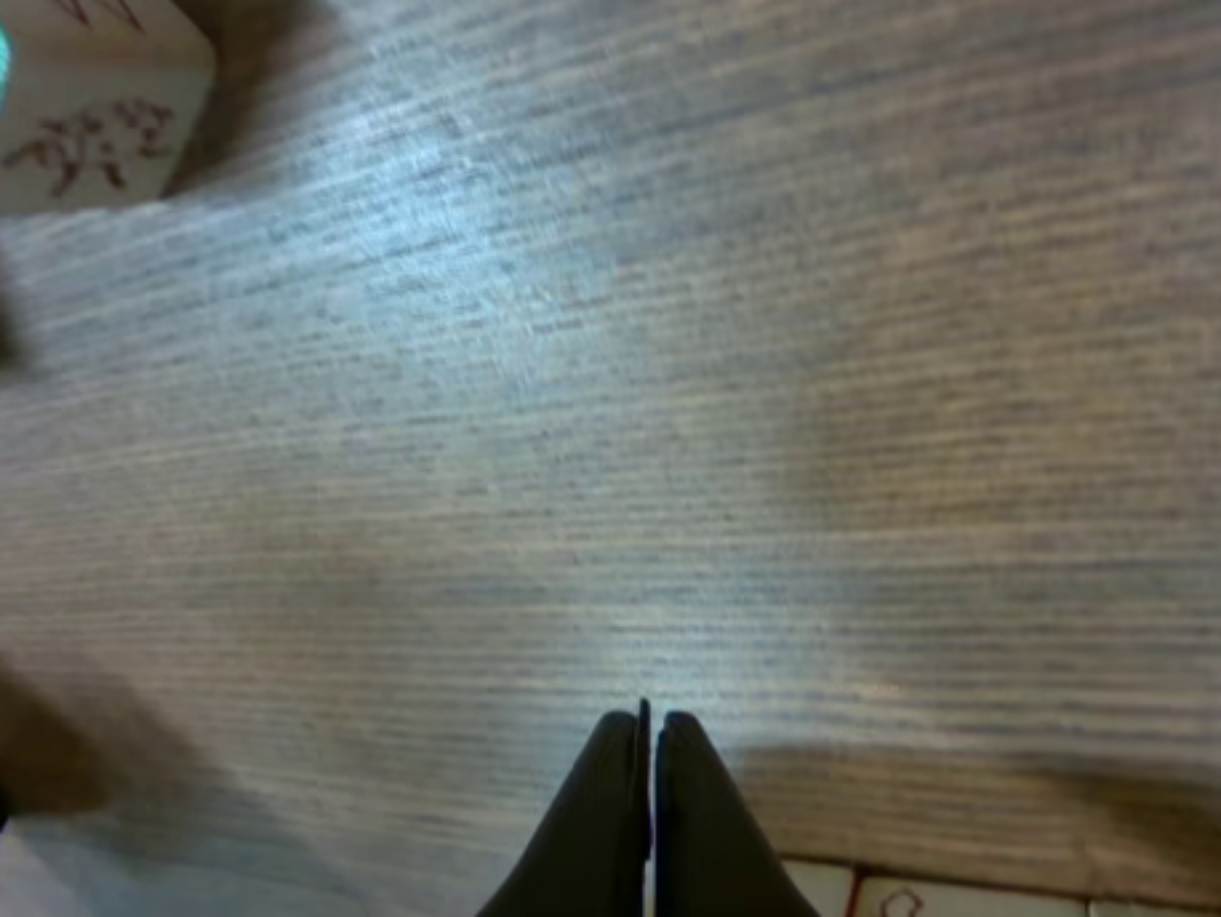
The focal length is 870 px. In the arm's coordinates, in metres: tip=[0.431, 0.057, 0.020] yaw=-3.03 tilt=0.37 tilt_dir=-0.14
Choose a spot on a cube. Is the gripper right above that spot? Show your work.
Cube: at (22, 65)
Where the gripper would land: (726, 618)
Error right in the image ≈ -0.081 m
Error up in the image ≈ 0.071 m
Image right, in the arm's axes = (cos(yaw), sin(yaw)) = (cos(-3.03), sin(-3.03)) = (-0.994, -0.111)
Image up, in the arm's axes = (-sin(yaw), cos(yaw)) = (0.111, -0.994)
Move = error right × image right + error up × image up = -0.081 × (-0.994, -0.111) + 0.071 × (0.111, -0.994) = (0.088, -0.062) m
Target = tip + move = (0.431, 0.057) + (0.088, -0.062) = (0.519, -0.005) m
Length of the move = √(0.088² + (-0.062)²) = 0.108 m
Lined up (within 0.02 m)? 0.108 ≥ 0.02, so no
